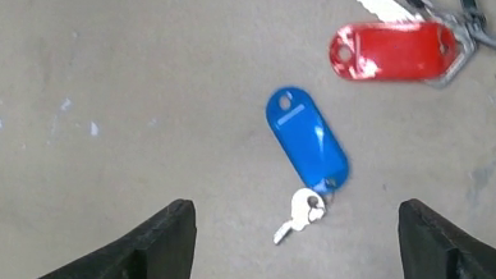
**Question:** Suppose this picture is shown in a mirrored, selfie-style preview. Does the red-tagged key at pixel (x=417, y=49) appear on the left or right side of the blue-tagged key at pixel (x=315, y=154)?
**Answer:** Left

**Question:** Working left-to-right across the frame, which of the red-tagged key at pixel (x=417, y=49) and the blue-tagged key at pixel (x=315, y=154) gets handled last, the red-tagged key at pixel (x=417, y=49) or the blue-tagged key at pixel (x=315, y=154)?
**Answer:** The red-tagged key

